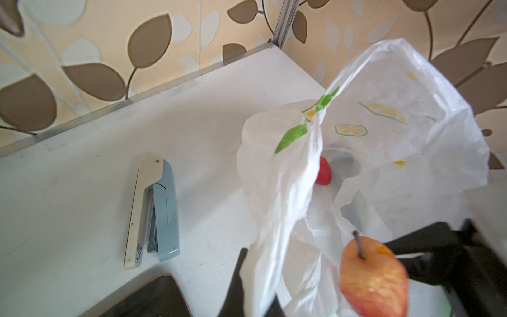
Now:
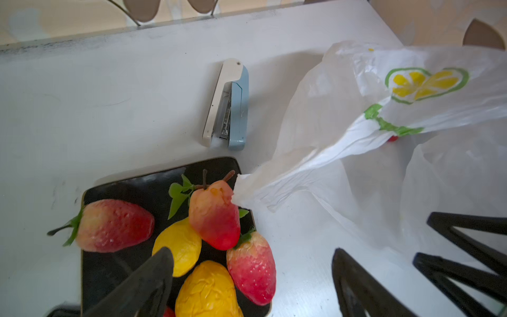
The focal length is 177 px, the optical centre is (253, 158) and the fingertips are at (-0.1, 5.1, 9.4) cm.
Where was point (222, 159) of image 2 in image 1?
[154, 282]
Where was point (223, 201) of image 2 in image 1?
out of view
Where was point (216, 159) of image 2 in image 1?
[147, 285]
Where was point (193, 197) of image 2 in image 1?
out of view
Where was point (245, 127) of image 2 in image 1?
[177, 233]
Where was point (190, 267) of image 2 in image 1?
out of view
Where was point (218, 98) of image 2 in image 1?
[138, 211]
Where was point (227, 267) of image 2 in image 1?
out of view
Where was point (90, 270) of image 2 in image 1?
out of view
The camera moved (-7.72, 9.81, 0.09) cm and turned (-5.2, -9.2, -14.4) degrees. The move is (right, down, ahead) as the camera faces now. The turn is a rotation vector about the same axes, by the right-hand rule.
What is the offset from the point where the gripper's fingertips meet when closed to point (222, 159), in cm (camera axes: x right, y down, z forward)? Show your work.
Match in image 1: (154, 282)
Lens distortion: small, but non-square pixels can throw off triangulation
Estimated depth ≈ 26.9 cm
Right of the camera = (x − centre x) × depth / focal length = (222 − 253) × 26.9 / 177 = -4.7 cm
Down from the camera = (y − centre y) × depth / focal length = (159 − 158) × 26.9 / 177 = 0.2 cm
From the fingertips = (right, down, depth) − fingertips = (-4.7, 0.2, 26.9) − (-0.1, 5.1, 9.4) = (-4.6, -4.9, 17.5) cm
Between the fingers? no
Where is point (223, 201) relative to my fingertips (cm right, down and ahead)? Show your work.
Match in image 1: out of view, so can't triangulate
Estimated depth ≈ 18.4 cm
Right of the camera ≈ -3.1 cm
Down from the camera ≈ 4.2 cm
From the fingertips = (right, down, depth) − fingertips = (-3.1, 4.2, 18.4) − (-0.1, 5.1, 9.4) = (-3.0, -0.9, 9.0) cm
Between the fingers? no
